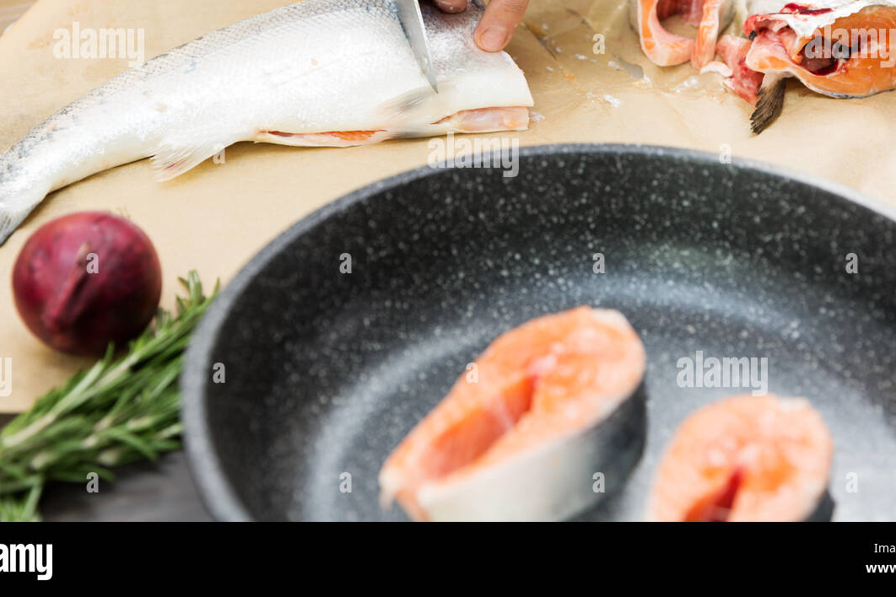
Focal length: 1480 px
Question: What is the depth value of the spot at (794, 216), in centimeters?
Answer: about 62.7 centimeters

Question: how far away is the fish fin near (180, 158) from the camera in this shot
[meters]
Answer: about 0.802 meters

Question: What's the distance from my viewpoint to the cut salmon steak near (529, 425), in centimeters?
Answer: about 55.8 centimeters

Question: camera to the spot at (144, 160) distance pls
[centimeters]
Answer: about 81.4 centimeters

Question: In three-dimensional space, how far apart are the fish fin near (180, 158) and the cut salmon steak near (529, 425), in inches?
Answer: about 12.6 inches

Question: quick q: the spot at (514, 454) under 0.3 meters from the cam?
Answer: no

